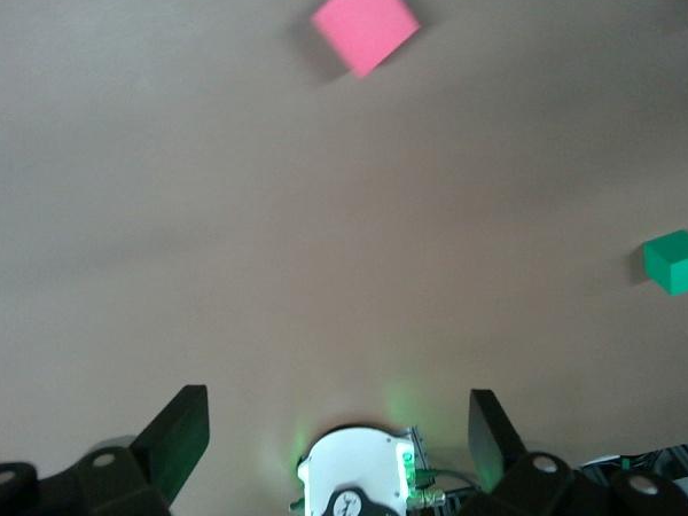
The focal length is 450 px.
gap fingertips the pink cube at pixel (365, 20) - 295 millimetres
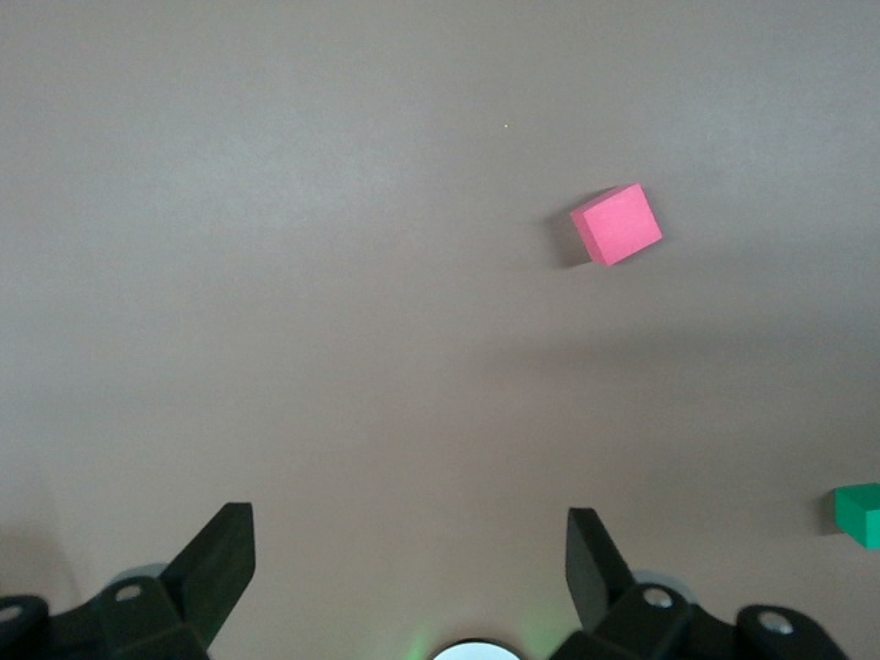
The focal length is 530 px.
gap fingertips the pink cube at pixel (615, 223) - 425 millimetres
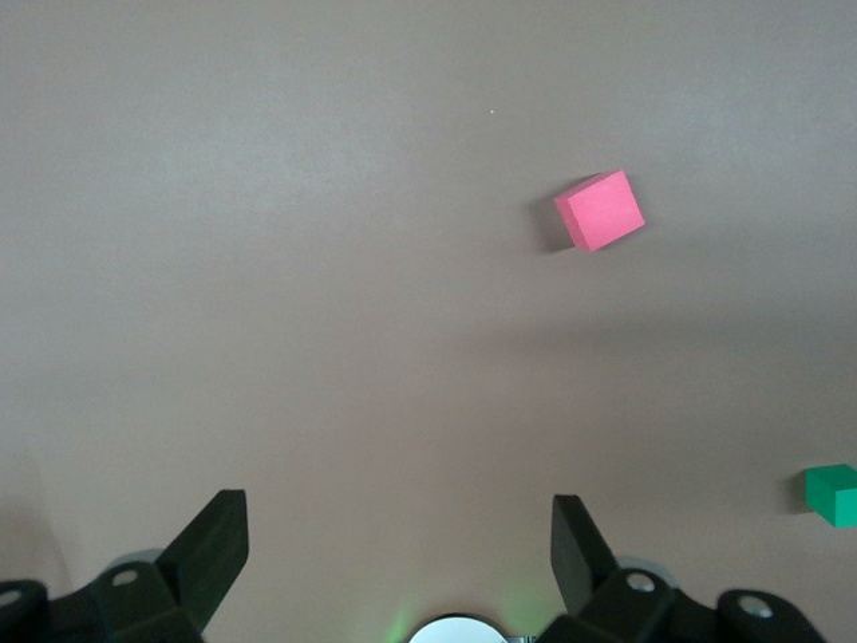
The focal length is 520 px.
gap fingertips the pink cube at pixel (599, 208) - 423 millimetres
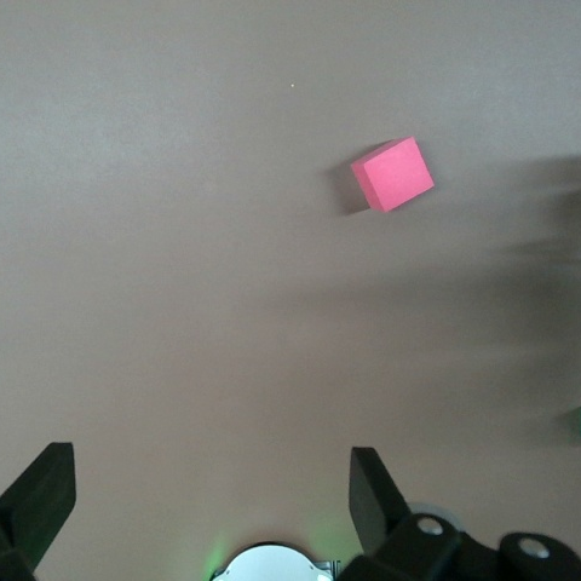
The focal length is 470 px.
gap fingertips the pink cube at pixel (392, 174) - 424 millimetres
